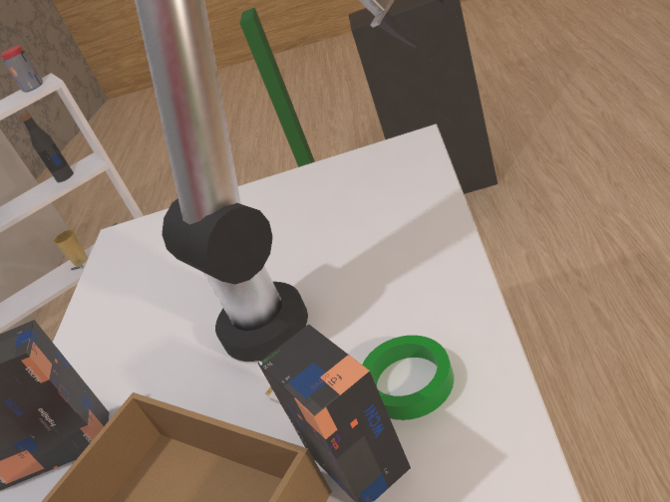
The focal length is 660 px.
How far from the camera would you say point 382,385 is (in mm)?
766

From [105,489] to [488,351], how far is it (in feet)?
1.534

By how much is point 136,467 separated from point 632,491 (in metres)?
1.032

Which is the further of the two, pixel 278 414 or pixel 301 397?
pixel 278 414

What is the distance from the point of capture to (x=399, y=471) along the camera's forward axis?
0.661 meters

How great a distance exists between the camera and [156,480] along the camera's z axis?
0.756 m

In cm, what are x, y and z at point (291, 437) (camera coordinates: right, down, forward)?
(-5.0, 21.3, 74.8)

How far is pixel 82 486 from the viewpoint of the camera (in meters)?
0.720

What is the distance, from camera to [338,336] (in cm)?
85.4

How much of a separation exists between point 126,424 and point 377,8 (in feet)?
2.120

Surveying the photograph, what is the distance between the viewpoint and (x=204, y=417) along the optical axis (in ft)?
2.323

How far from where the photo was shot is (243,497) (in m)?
0.701

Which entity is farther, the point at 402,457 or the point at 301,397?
the point at 402,457

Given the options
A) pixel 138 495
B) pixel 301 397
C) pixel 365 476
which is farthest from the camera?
pixel 138 495

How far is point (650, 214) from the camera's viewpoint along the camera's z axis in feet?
6.404

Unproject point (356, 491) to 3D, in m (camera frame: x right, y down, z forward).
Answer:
(0.020, 0.230, 0.632)

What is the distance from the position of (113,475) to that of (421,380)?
0.374 metres
